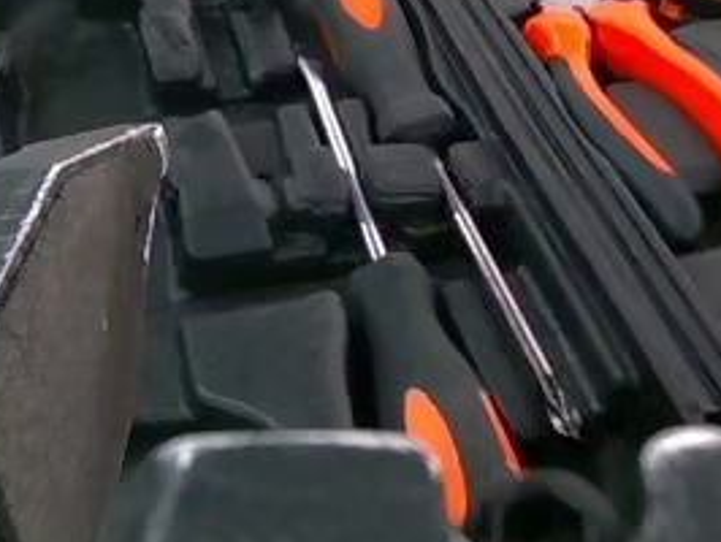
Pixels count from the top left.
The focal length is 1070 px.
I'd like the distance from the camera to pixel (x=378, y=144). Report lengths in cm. Roughly 28.9cm from the viewpoint.
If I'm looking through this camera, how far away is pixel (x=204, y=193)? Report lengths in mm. 264mm.
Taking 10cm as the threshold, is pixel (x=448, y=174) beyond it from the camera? Yes
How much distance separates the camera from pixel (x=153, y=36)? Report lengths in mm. Close to 314mm.
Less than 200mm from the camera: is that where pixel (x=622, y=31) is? No
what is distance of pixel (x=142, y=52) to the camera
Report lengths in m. 0.322m, roughly.
